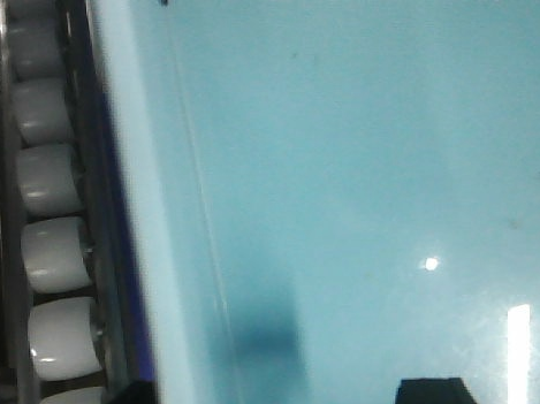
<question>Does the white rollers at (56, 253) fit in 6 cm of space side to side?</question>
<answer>yes</answer>
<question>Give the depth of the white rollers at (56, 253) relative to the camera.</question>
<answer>24.8 cm</answer>
